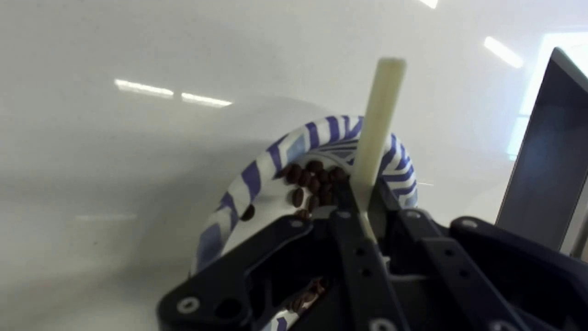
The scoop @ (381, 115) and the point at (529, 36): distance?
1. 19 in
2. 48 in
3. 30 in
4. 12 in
4
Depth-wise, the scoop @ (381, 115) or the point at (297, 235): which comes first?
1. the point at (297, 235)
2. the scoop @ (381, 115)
1
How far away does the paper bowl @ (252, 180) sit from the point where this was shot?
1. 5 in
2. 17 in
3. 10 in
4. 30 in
1
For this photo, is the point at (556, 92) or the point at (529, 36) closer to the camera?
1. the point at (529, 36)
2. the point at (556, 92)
1
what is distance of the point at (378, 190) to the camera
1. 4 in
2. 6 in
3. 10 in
2
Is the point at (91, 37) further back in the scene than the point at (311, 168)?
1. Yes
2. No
2
